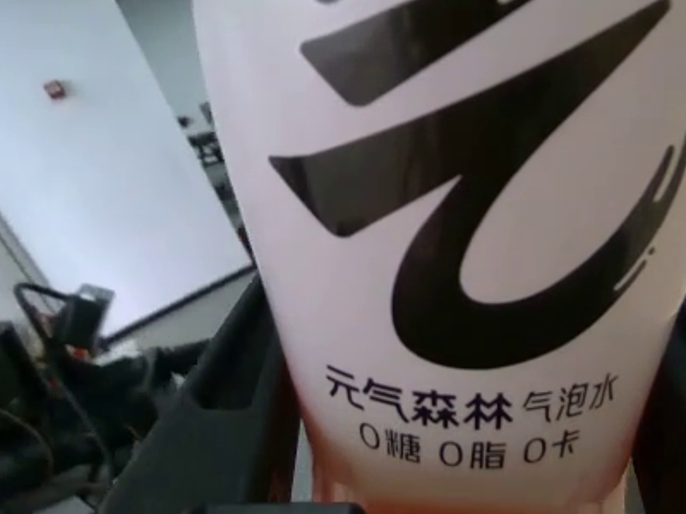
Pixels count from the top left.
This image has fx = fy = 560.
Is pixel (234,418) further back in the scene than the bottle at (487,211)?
Yes
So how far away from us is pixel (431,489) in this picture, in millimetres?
78 mm or so.
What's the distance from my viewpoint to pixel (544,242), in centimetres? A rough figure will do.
Roughly 6 cm.
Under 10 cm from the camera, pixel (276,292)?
Yes
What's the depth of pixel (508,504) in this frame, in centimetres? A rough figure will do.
I'd say 8 cm.
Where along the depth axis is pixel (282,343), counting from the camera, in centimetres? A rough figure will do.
Roughly 8 cm from the viewpoint.
